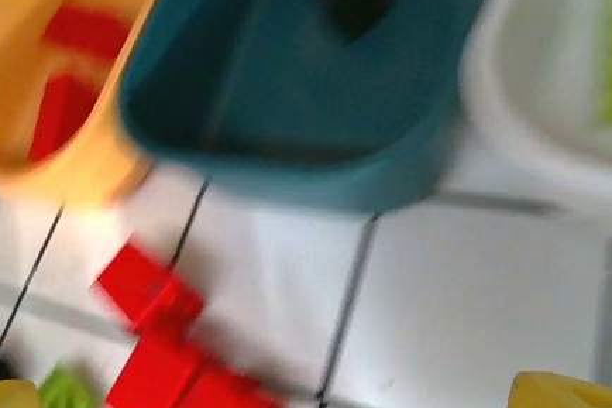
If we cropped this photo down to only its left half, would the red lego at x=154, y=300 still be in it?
yes
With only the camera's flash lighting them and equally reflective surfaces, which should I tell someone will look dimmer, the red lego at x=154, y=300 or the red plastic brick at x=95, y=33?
the red plastic brick
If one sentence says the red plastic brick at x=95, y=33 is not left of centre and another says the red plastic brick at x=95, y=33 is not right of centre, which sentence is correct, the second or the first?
the second
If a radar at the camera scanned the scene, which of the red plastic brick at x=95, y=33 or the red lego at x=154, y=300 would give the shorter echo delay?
the red lego
